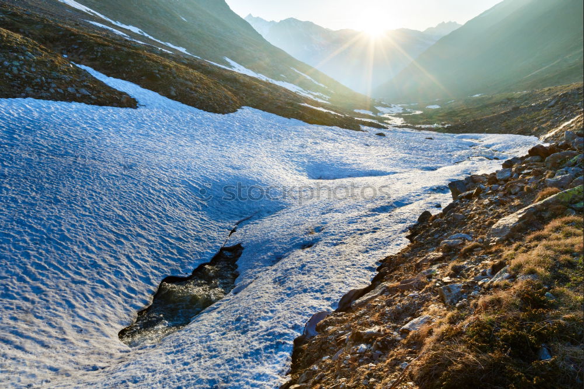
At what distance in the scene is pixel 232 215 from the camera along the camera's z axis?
18609 mm

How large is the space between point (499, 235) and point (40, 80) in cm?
3265

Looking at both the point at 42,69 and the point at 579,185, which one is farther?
the point at 42,69

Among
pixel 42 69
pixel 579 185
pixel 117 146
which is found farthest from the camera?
pixel 42 69

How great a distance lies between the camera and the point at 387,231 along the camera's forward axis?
569 inches

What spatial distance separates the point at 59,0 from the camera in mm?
63219

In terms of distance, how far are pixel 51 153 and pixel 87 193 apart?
426cm

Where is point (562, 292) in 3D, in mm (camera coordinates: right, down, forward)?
(5509, 2001, 5508)

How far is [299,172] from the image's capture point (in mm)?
26156

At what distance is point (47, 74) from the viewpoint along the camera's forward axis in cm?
2327

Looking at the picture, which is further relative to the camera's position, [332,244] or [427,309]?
[332,244]

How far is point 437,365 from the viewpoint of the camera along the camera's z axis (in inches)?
202

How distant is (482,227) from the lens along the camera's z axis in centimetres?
1068

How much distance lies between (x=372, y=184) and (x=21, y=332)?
2205cm

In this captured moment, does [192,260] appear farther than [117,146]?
No

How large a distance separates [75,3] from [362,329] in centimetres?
10006

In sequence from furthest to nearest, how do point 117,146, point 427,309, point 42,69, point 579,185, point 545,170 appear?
point 42,69
point 117,146
point 545,170
point 579,185
point 427,309

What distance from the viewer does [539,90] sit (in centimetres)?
6581

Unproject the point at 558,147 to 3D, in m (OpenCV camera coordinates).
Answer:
(13.36, -2.35, 13.56)

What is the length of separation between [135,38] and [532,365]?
254ft

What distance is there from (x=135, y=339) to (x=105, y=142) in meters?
15.4

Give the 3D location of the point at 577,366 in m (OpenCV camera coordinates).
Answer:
(4.47, 2.69, 4.22)

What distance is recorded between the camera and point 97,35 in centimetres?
3869
